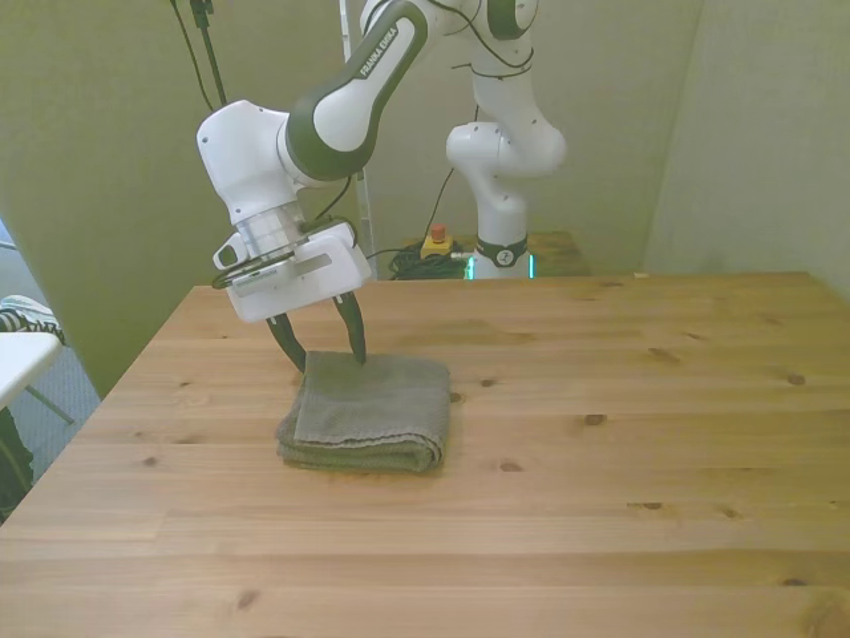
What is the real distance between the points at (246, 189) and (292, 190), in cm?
6.2
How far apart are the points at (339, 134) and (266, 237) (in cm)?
15.2
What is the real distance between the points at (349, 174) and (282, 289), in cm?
17.6
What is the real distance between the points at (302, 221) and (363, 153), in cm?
12.3
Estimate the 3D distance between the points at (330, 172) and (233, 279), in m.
0.210
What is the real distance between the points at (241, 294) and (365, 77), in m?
0.316
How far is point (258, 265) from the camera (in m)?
0.670
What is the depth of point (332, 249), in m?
0.631
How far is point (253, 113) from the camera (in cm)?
62.0
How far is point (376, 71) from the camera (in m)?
0.602
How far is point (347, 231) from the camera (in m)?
0.634
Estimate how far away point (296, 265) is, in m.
0.658
